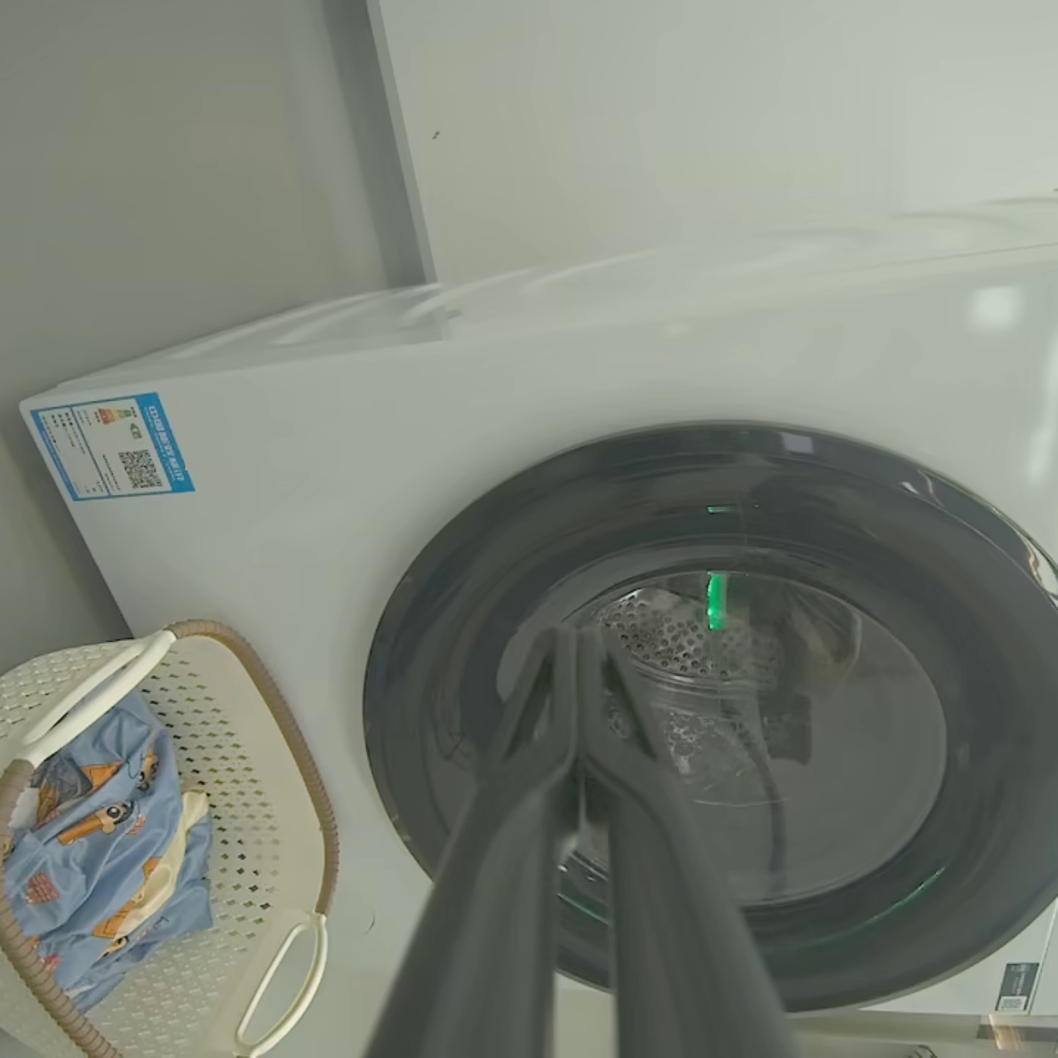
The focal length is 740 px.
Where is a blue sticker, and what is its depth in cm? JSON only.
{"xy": [108, 435], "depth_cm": 46.2}
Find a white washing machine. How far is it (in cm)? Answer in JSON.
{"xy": [936, 468], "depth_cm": 37.6}
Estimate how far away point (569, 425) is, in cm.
40.4
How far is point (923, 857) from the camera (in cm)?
48.7
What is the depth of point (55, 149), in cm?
53.3
